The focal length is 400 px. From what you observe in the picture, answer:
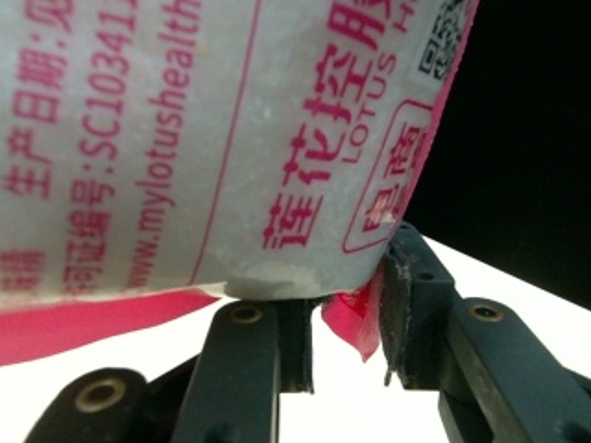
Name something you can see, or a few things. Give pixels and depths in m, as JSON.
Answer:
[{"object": "soft plastic bag", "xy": [148, 139], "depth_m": 0.048}]

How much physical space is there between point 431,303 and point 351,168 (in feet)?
0.101

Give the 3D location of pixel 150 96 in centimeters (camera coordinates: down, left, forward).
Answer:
(-1.4, 1.7, 4.6)

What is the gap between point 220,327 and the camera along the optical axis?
0.068 meters

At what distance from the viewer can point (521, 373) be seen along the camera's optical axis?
0.055 meters

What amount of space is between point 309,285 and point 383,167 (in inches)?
0.98

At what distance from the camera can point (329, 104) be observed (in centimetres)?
5.5

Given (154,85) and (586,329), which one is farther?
(586,329)

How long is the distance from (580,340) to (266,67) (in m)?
0.274

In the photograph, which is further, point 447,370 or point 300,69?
point 447,370

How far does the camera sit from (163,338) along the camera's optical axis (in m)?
0.197

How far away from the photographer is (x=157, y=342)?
0.634 feet

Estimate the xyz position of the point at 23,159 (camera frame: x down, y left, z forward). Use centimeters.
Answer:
(-0.7, 3.0, 4.5)

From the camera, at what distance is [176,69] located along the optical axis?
1.80 inches

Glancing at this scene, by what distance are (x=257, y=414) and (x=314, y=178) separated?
0.109 ft

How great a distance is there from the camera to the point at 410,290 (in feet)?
0.240

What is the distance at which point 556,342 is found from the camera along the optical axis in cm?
23.2

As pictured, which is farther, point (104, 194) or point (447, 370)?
point (447, 370)
